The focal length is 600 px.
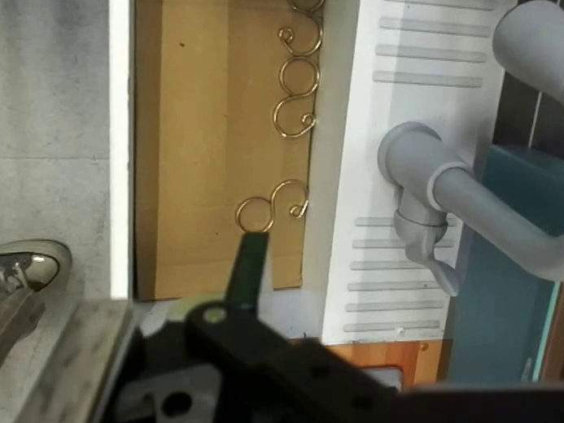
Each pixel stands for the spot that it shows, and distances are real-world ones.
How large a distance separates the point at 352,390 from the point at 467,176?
0.926 feet

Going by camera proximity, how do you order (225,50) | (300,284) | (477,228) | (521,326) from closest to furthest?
(477,228), (521,326), (225,50), (300,284)

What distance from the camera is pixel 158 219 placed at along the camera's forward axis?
0.51m

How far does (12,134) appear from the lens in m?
0.97

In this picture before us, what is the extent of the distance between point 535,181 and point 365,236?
148mm

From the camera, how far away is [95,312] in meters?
0.11

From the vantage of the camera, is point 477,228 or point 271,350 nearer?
point 271,350

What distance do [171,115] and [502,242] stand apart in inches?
11.60

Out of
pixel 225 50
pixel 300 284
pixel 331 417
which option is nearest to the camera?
pixel 331 417

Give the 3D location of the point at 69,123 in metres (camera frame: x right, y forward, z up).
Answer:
(-0.334, 0.976, 0.141)

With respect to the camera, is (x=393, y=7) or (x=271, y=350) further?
(x=393, y=7)

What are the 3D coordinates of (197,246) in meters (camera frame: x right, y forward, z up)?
(-0.072, 0.527, -0.030)

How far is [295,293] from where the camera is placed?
0.54 m

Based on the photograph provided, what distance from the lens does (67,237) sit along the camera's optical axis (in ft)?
3.42

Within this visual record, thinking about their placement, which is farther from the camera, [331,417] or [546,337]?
[546,337]

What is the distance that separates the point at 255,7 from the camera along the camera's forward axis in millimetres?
473

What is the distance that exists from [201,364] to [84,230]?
3.218 feet

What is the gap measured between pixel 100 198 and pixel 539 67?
0.88 meters

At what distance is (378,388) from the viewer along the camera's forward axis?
0.289 ft

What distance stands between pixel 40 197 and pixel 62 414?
3.255 ft

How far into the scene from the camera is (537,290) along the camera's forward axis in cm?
33.2

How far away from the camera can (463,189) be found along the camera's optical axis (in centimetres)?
33.3

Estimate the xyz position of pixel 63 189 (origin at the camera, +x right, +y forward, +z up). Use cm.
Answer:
(-35.5, 101.4, 3.8)
